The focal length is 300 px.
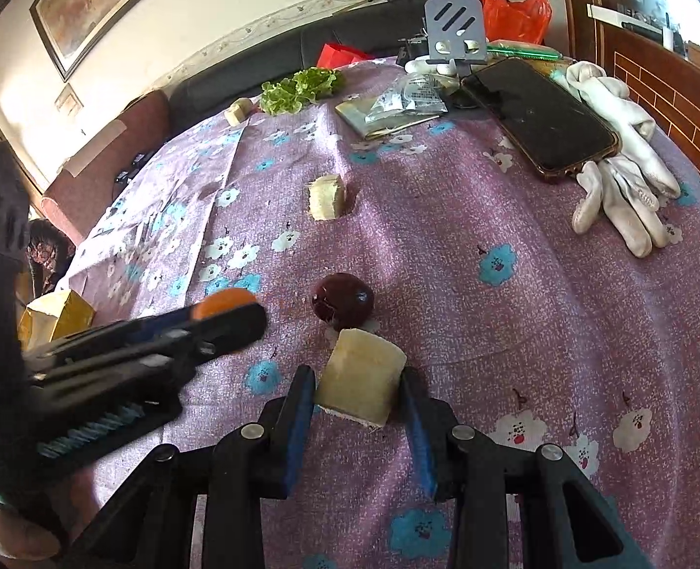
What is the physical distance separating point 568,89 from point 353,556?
33.7cm

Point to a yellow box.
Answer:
(56, 315)

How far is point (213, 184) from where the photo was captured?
29.8cm

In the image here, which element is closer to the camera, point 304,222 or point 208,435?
point 208,435

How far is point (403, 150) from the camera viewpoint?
0.707 ft

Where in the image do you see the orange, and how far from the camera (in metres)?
(223,298), 0.127 metres

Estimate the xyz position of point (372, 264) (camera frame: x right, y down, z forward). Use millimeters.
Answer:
(12, -11, 164)

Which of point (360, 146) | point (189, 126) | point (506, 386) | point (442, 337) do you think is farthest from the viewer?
point (189, 126)

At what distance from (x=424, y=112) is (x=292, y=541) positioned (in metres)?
0.310

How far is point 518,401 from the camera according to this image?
10.0cm

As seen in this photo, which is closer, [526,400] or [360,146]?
[526,400]

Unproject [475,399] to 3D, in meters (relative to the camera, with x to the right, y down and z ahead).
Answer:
(0.051, 0.046, 0.108)

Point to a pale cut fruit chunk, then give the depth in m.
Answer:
(361, 382), 0.099 m

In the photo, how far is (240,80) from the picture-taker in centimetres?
111.8

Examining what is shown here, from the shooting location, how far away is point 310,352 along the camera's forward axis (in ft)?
0.475

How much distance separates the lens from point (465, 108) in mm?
238

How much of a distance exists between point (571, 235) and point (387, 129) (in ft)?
0.599

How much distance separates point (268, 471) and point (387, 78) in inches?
17.65

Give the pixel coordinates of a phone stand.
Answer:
(456,30)

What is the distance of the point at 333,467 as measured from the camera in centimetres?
10.8

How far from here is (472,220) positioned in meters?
0.162

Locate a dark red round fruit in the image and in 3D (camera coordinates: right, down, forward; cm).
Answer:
(343,299), at (-0.3, 0.7, 13.4)
